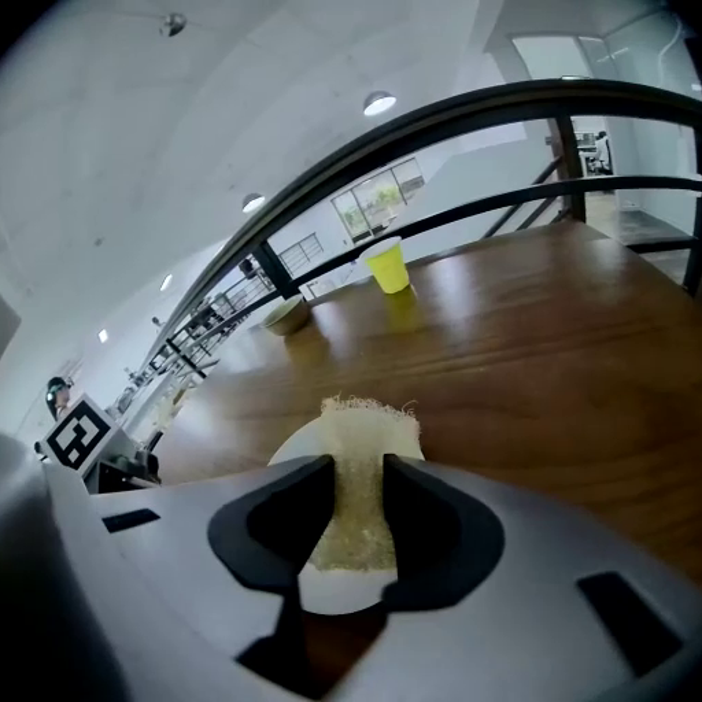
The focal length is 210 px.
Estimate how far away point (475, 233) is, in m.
1.579
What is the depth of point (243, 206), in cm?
339.2
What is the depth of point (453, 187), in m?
1.398
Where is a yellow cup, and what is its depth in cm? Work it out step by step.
Location: (391, 265)
Endpoints: (370, 273), (403, 262)
Size in the image = sqrt((403 - 370)^2 + (273 - 262)^2) = 35 px
True size ≈ 5.5 cm
Depth = focal length * true size / size in the image = 210 * 5.5 / 35 = 33.0 cm
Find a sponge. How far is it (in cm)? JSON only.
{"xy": [362, 460], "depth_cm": 10.4}
